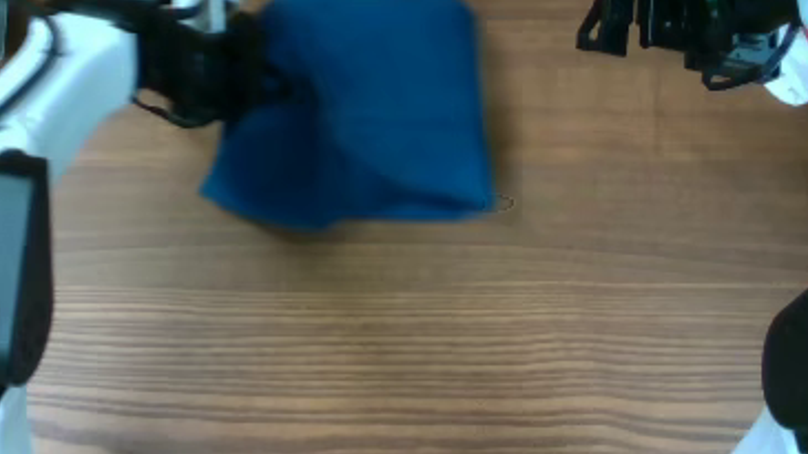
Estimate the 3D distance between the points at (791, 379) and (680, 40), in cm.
28.9
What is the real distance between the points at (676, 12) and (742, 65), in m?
0.065
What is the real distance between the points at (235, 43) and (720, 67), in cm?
37.1
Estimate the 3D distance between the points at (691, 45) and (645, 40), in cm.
3.4
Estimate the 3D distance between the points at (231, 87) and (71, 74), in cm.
23.6
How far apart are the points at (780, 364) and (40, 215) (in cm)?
38.7
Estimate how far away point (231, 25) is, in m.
0.830
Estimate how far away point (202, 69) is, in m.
0.804
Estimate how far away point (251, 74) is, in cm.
80.9
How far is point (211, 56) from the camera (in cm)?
80.9
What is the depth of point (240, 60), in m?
0.819
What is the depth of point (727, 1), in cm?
67.0
